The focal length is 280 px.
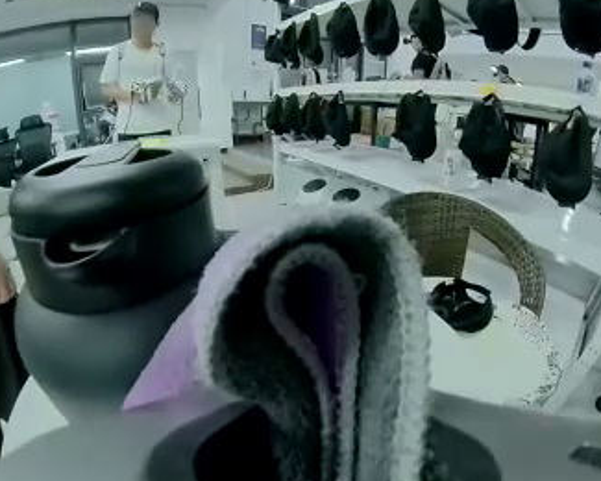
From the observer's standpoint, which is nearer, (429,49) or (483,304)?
(483,304)

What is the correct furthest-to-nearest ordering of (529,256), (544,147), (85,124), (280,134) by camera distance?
1. (85,124)
2. (280,134)
3. (529,256)
4. (544,147)

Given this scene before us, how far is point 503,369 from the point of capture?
52.4 centimetres

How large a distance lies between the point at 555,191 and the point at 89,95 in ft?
17.827

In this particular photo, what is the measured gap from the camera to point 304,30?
1249 millimetres

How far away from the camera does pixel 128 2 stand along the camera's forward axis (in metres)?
3.019

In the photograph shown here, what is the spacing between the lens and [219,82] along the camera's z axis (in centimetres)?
401.3

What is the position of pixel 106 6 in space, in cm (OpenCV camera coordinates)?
(-291.4, -345.9, 288.4)

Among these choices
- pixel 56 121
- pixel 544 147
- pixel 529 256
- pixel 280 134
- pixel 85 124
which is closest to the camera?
pixel 544 147

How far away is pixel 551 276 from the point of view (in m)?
1.141

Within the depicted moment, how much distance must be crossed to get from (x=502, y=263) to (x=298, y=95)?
152.8 centimetres

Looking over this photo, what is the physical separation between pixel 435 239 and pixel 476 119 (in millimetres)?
394

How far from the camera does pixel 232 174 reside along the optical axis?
11.082 feet

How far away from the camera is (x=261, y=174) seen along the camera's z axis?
3.114 meters

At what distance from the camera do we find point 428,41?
31.23 inches

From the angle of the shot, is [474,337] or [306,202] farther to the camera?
[306,202]

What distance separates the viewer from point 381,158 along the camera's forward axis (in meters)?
1.507

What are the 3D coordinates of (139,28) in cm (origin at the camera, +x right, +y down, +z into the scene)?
(-103.2, -134.1, 136.7)

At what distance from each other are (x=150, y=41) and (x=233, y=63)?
10.589 feet

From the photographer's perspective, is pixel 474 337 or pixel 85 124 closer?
pixel 474 337

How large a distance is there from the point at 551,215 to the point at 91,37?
5656 millimetres

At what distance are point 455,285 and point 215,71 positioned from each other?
462.7 centimetres

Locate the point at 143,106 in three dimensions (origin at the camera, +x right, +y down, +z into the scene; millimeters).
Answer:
(-1038, -878, 1586)
